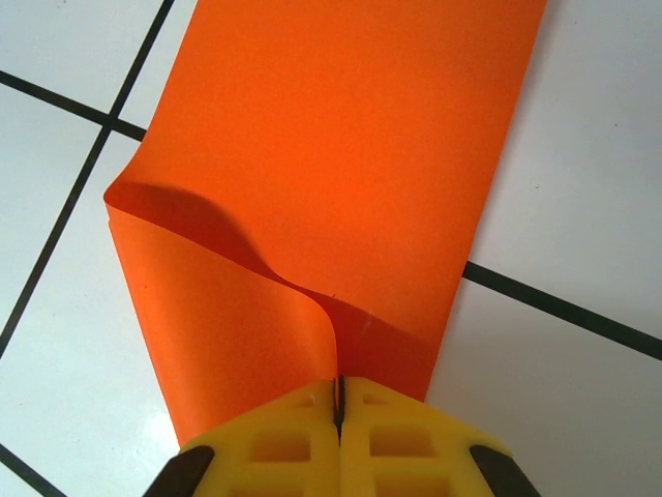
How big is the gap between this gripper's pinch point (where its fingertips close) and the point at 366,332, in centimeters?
1.7

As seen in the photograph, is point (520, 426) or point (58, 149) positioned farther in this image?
point (58, 149)

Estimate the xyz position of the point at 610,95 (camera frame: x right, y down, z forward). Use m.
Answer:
(0.064, -0.036, 0.092)

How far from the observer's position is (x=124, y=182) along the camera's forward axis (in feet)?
0.393

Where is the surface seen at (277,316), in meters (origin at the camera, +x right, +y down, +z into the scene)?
(-0.013, 0.016, 0.102)

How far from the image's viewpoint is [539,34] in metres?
0.098

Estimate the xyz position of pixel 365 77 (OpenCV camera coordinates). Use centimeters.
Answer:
(0.9, -4.5, 10.4)

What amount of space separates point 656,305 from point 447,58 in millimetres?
72

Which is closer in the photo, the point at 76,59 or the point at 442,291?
the point at 442,291

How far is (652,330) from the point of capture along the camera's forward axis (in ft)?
0.274

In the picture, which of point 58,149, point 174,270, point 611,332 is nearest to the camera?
point 611,332

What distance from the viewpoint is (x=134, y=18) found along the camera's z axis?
12.9cm

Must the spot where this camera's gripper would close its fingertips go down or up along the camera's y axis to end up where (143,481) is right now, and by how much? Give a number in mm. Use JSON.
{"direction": "down", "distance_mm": 25}

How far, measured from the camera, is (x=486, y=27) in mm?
100

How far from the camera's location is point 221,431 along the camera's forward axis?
0.069m

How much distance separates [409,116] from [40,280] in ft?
0.385

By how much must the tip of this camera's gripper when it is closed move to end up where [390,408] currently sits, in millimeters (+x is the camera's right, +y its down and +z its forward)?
(9, -6, -18)

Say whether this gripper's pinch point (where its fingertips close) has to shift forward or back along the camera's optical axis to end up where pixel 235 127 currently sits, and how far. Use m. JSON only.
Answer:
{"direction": "forward", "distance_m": 0.019}

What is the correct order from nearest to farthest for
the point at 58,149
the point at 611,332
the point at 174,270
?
the point at 611,332 < the point at 174,270 < the point at 58,149

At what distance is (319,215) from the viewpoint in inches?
4.02

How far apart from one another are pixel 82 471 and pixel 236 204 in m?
0.084

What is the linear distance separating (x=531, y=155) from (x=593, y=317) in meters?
0.038

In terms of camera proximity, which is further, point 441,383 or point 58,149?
point 58,149

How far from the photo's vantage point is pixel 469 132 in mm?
97

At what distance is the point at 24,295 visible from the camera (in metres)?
0.123

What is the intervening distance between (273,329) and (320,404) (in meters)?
0.028

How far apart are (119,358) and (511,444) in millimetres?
101
